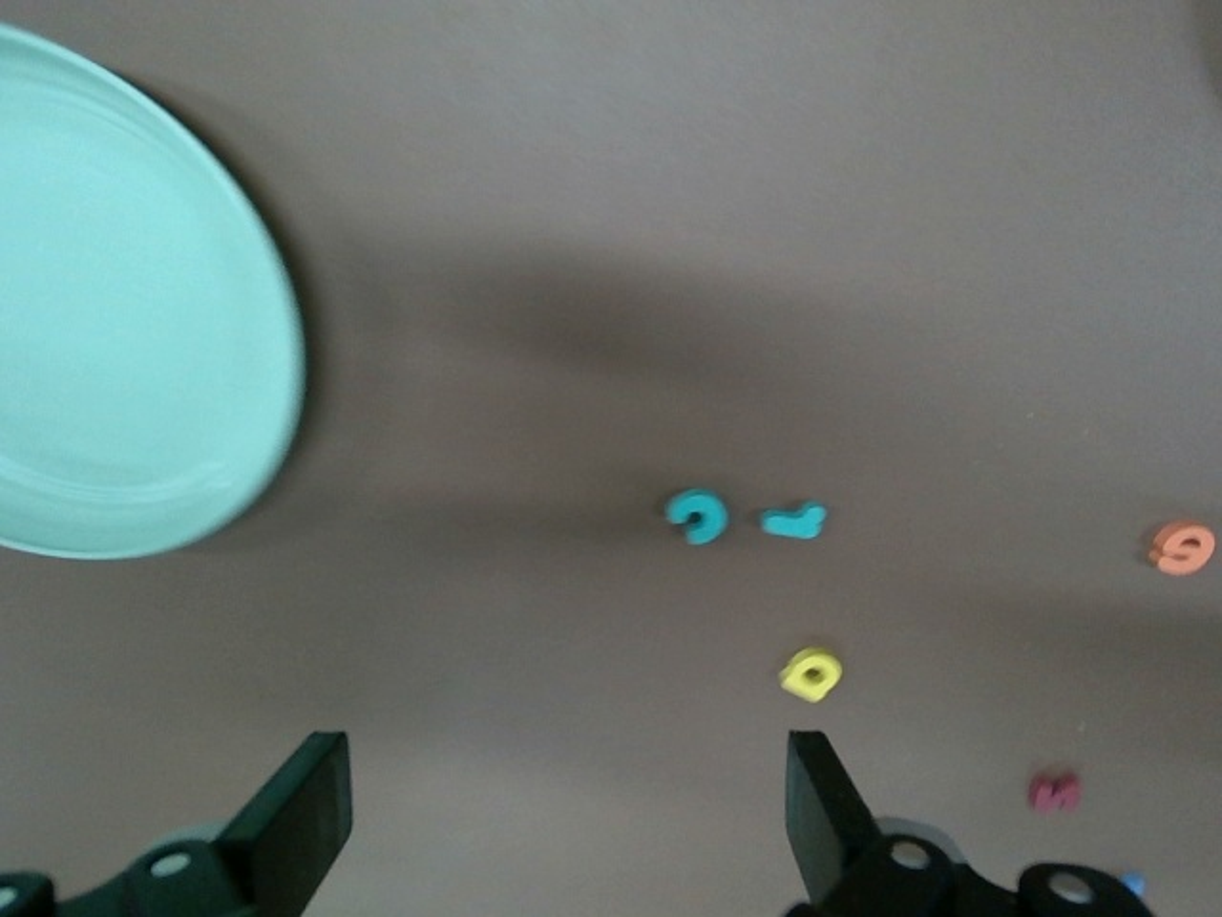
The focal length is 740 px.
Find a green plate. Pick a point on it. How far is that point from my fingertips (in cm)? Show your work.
Where the fingertips would meet: at (570, 746), depth ~ 16.4 cm
Green plate: at (155, 354), depth ~ 30.1 cm
Ahead = object depth - fingertip depth = 30.1 - 16.4 = 13.7 cm
Right of the fingertips ~ -17.9 cm
Down from the fingertips ~ -10.8 cm
Straight-line distance = sqrt(ahead**2 + right**2 + down**2) = sqrt(13.7**2 + (-17.9)**2 + (-10.8)**2) = 25.0 cm
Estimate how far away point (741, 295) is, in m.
0.30
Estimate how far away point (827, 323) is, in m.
0.31
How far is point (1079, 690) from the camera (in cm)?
38.7
